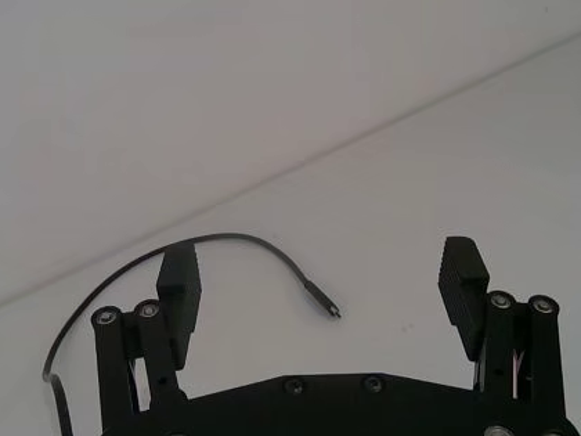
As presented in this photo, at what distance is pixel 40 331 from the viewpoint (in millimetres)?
470

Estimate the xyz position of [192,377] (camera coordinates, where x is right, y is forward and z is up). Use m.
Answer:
(-0.072, 0.400, -0.117)

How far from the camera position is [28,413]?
39.9cm

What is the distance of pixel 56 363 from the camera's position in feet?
1.447

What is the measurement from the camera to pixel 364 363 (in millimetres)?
379

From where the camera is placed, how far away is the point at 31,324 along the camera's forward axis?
0.478 metres

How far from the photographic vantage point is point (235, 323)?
44.2 cm

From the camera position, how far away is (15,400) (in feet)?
1.356

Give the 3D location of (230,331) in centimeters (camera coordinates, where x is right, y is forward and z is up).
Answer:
(-4.8, 43.5, -9.1)

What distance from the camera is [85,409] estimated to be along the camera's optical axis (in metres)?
0.392

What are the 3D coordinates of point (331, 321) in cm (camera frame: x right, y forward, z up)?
(3.2, 42.3, -8.1)

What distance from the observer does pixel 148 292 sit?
487mm
